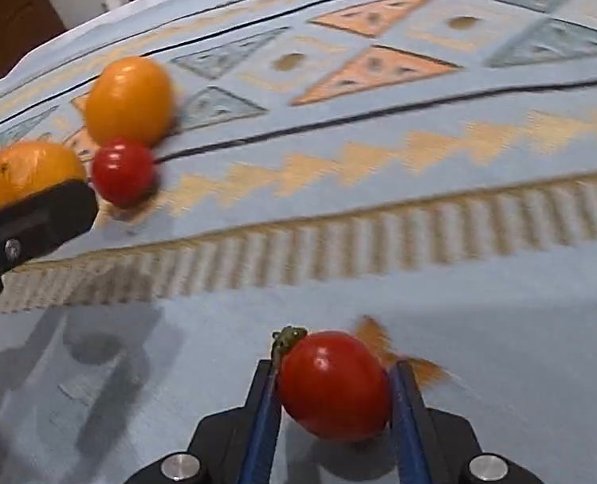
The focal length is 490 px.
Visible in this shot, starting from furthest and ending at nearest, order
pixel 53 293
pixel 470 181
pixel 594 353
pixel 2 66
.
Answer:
pixel 2 66
pixel 53 293
pixel 470 181
pixel 594 353

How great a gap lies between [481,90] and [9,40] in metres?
1.759

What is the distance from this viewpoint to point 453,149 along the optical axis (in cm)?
18.9

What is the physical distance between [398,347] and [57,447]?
0.431ft

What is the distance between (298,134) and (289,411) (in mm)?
148

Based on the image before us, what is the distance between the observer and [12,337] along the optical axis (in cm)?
20.9

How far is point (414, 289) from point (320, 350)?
0.056m

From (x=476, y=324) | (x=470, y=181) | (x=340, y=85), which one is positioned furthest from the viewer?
(x=340, y=85)

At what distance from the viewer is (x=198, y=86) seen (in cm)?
29.2

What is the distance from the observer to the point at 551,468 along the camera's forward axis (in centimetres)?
10.5

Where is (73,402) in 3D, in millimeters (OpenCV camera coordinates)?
(-89, 62, 171)

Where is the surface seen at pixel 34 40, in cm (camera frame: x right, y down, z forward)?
(-99.0, -74.7, 153.4)

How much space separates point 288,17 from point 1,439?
29.7 cm

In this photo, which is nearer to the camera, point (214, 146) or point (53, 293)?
point (53, 293)

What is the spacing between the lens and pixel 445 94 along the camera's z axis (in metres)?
0.212

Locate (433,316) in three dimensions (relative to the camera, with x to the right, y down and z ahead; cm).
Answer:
(4.1, 2.3, 14.7)

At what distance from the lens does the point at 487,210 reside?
0.540 ft

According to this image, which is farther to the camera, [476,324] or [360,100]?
[360,100]

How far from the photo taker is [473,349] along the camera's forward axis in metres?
0.135

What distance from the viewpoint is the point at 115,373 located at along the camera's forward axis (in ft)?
0.570

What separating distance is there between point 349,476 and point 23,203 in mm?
122

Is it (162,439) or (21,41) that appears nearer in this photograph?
(162,439)

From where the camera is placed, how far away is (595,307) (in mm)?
128
